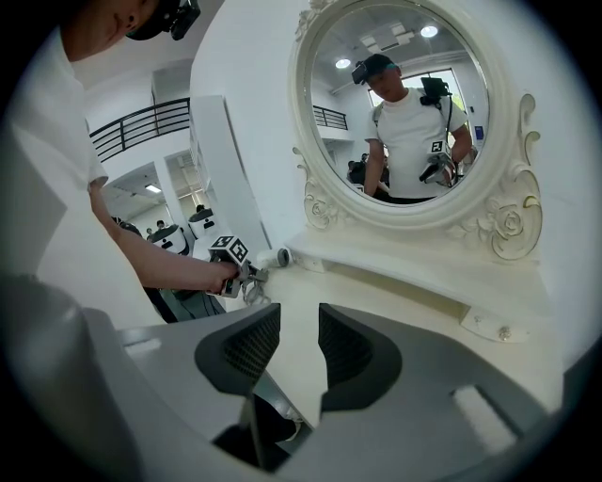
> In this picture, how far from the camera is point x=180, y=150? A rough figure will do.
213 cm
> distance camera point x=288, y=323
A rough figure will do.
33 cm
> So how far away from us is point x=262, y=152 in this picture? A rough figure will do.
69 cm
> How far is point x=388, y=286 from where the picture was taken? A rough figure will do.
33 cm
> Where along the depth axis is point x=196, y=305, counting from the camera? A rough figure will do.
159 cm
